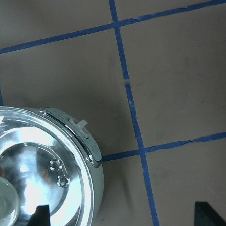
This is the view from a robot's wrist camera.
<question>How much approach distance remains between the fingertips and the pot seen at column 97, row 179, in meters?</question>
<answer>around 0.172 m</answer>
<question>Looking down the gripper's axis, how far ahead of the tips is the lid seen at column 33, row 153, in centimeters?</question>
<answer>around 23.7 cm</answer>
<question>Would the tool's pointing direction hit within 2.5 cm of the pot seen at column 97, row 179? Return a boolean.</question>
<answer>false</answer>
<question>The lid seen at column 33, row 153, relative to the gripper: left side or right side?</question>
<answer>left</answer>
